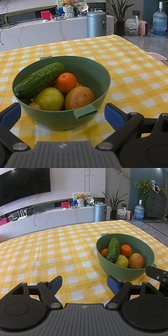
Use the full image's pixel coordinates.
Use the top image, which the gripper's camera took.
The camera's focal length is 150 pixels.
1. I'm about to grab the cucumber at (39, 80). How wide is it? Report lengths in m. Round it.
0.04 m.
2. Could you check which is nearer to the camera, the green bowl at (65, 119) or the yellow-green pear at (49, 98)?
The green bowl.
3. distance from camera to the cucumber at (39, 80)? Report lengths in m. Round it.
0.27 m.
